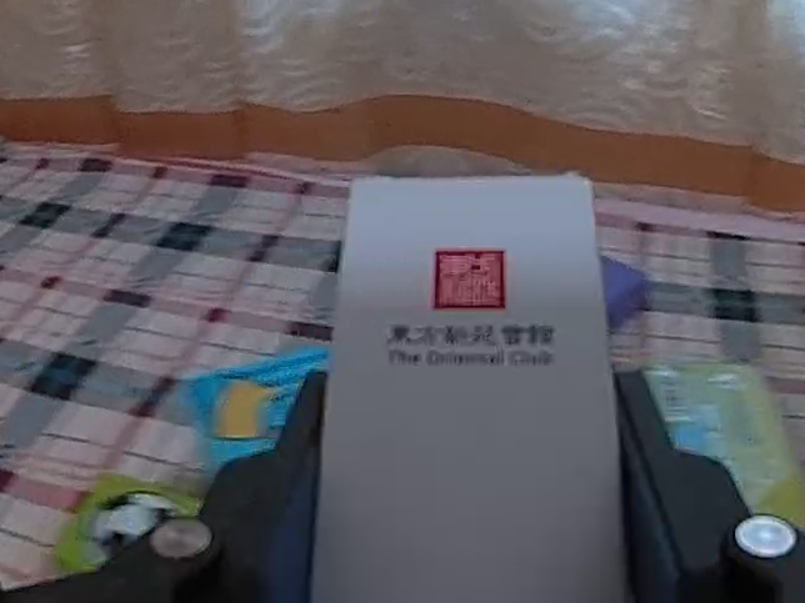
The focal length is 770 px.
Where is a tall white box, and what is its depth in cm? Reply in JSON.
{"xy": [470, 549], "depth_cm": 8.9}
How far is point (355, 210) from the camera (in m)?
0.123
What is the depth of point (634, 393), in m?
0.104
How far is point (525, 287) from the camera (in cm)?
11.3
